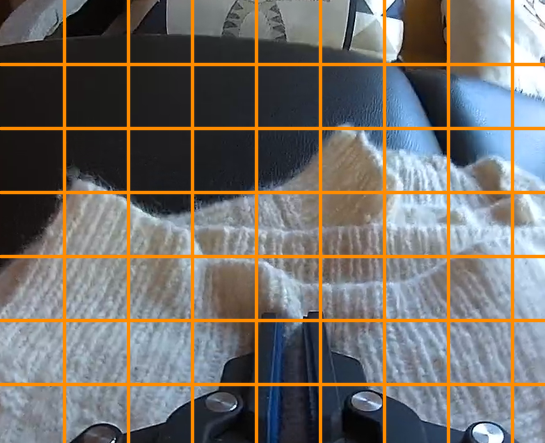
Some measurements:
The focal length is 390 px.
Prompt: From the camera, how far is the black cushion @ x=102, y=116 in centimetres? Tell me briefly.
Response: Around 22.6 cm.

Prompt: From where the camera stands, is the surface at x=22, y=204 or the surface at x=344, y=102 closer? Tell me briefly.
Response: The surface at x=22, y=204.

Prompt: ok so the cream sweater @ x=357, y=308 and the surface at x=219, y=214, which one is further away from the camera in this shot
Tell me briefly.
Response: I think the surface at x=219, y=214.

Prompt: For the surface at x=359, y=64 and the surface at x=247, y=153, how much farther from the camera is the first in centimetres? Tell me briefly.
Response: I'd say 8.1 cm.

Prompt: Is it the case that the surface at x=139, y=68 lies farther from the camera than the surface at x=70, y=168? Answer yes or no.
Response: yes

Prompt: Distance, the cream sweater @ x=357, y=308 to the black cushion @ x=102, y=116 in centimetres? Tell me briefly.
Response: About 19.3 cm.

